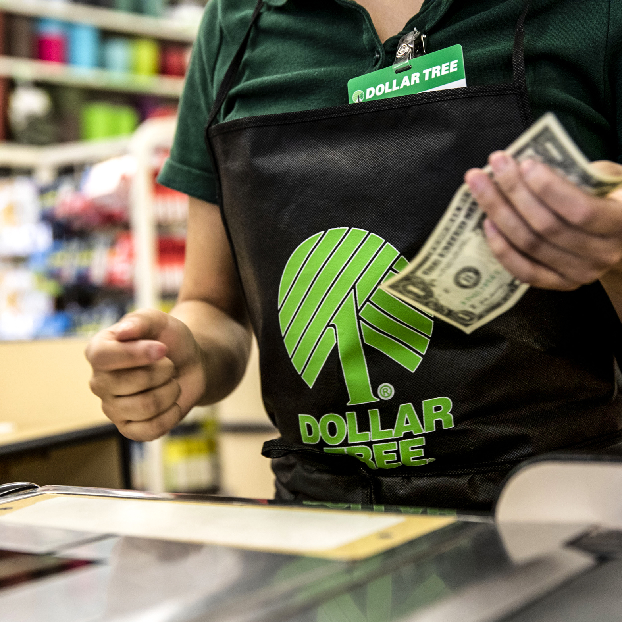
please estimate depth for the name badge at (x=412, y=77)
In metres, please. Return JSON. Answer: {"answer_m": 0.841}
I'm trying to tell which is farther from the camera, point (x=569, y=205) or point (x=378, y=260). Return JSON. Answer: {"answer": "point (x=378, y=260)"}
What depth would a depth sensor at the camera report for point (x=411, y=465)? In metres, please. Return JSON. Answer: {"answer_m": 0.835}
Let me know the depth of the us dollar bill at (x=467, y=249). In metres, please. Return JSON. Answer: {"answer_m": 0.740}
